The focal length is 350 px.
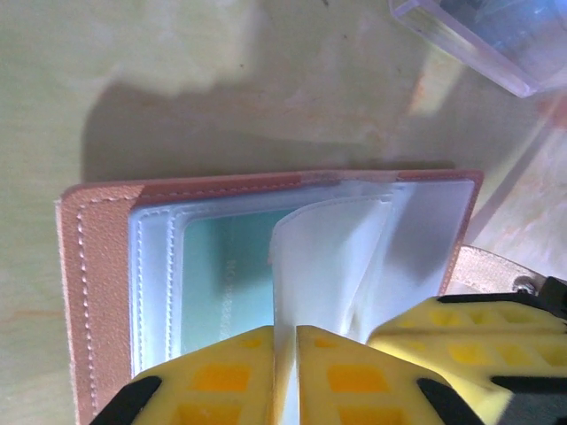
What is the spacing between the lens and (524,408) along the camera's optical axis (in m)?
0.086

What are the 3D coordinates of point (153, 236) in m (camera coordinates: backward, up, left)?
(-0.077, -0.005, 0.029)

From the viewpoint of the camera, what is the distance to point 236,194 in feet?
0.281

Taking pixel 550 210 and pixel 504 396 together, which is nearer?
pixel 504 396

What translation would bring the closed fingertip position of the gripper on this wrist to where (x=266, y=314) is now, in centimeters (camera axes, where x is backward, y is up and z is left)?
(-0.9, -0.1, 0.6)

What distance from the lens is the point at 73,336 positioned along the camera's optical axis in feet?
0.268

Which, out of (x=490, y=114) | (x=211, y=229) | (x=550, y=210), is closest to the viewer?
(x=211, y=229)

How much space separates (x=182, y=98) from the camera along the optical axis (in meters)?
0.077

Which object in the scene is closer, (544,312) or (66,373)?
(66,373)

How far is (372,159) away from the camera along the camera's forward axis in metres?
0.120

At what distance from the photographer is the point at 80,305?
7.9cm

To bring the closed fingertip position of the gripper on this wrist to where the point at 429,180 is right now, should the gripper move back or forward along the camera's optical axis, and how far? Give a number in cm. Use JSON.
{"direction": "forward", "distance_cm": 3.9}

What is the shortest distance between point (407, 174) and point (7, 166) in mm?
116

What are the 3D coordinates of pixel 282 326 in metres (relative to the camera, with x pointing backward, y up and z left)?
(-0.090, -0.030, 0.000)

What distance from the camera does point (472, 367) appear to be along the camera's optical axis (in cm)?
9.5

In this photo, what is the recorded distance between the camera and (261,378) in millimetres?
65

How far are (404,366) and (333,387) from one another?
0.053 ft

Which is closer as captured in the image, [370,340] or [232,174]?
[232,174]

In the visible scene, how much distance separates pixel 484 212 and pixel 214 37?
0.561ft

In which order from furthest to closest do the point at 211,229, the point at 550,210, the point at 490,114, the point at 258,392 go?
1. the point at 550,210
2. the point at 490,114
3. the point at 211,229
4. the point at 258,392

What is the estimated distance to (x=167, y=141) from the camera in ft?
0.256

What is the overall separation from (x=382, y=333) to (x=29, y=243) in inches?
3.93

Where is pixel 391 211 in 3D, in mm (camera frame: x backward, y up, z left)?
(-127, 0, -39)

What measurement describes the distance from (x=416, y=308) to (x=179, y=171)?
0.097 meters

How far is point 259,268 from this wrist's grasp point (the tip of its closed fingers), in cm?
1.6

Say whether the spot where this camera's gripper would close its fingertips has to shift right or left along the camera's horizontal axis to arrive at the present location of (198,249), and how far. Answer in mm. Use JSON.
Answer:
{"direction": "left", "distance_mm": 22}

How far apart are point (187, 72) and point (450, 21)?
0.084m
